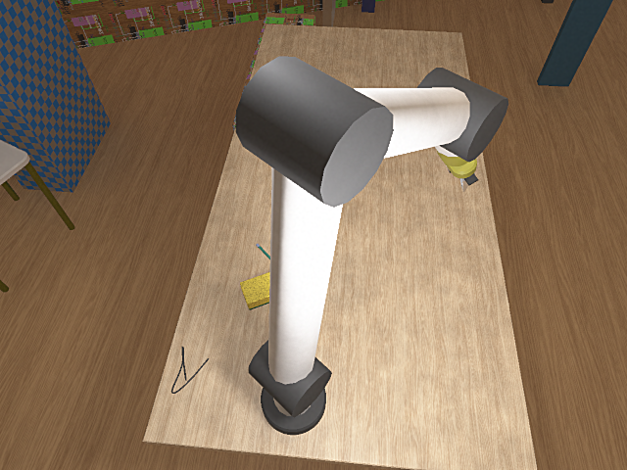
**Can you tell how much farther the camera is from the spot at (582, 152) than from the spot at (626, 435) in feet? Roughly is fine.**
3

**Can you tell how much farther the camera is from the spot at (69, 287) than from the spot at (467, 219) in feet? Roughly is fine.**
2

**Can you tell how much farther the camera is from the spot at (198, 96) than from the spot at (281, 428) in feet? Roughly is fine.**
6

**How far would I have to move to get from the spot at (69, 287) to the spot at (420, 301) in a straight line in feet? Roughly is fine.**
5

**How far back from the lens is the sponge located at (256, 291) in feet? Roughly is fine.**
4

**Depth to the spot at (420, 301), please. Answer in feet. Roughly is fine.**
4

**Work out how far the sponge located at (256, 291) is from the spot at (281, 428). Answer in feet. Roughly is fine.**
1

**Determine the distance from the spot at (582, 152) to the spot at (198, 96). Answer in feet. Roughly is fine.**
7

